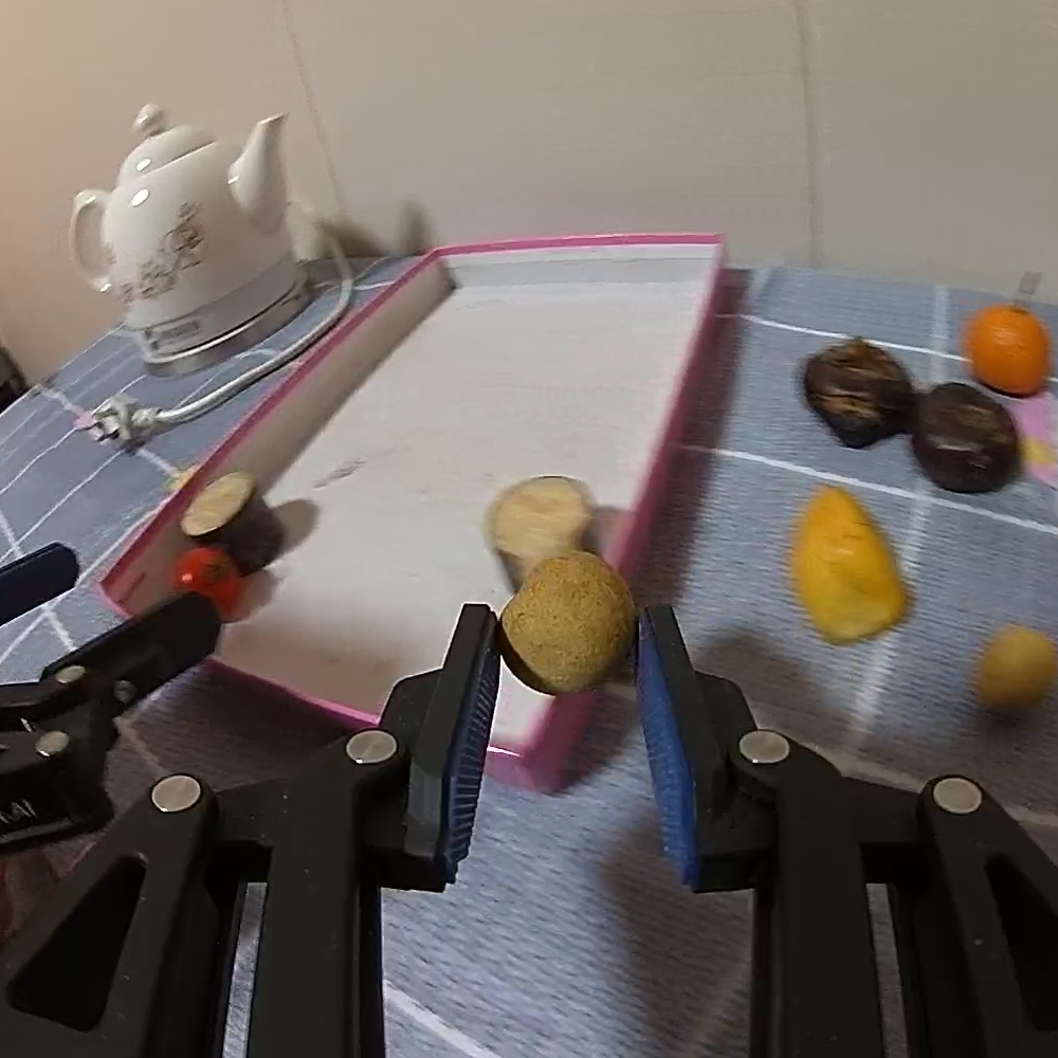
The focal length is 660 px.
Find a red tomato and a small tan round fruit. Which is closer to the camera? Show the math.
Red tomato: pixel (205, 571), depth ≈ 20.5 cm
Small tan round fruit: pixel (569, 619), depth ≈ 10.8 cm
Depths: 10.8 < 20.5
Closer: small tan round fruit
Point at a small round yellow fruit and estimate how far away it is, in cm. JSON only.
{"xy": [1016, 668], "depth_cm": 12.8}
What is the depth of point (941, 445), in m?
0.196
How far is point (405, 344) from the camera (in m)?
0.363
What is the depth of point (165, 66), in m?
0.491
